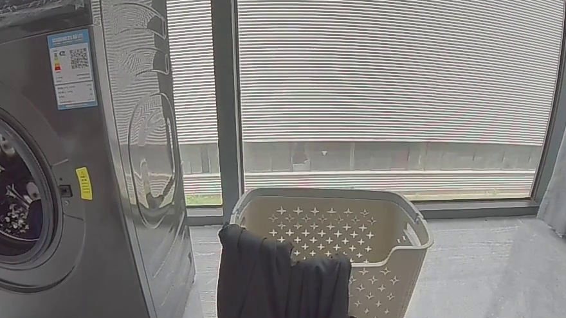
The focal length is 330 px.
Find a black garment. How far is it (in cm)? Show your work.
Position in the image: (285, 317)
Edge pixels: (218, 311), (347, 311)
Size in the image = 347 - 218 = 129 px
True size ≈ 22.7 cm
Distance = focal length * true size / size in the image = 330 * 22.7 / 129 = 58.1 cm
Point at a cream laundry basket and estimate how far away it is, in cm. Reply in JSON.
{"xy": [375, 229], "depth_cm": 78.5}
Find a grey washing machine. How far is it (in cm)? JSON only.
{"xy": [23, 85], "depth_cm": 42.3}
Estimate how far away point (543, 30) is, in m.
1.057
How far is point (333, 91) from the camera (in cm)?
119.9
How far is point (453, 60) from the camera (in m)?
1.138
